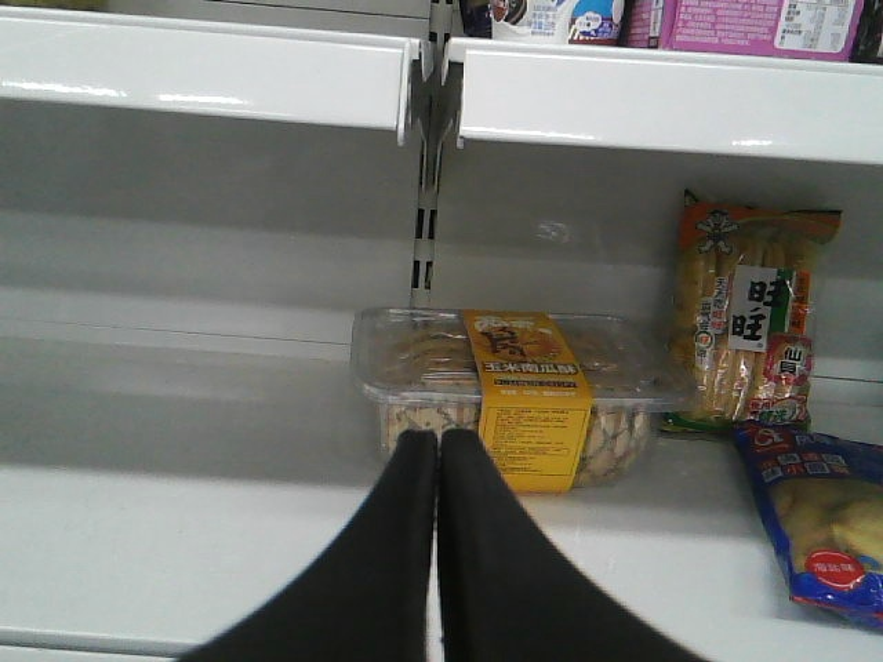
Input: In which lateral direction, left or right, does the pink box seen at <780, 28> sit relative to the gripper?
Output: That's right.
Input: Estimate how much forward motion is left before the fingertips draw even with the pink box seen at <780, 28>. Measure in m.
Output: The pink box seen at <780, 28> is 0.223 meters ahead.
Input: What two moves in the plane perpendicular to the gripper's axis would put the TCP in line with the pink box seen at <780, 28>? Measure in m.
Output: To center the pink box seen at <780, 28> on the tool axis, the gripper moves 0.151 meters to the right and 0.078 meters up.
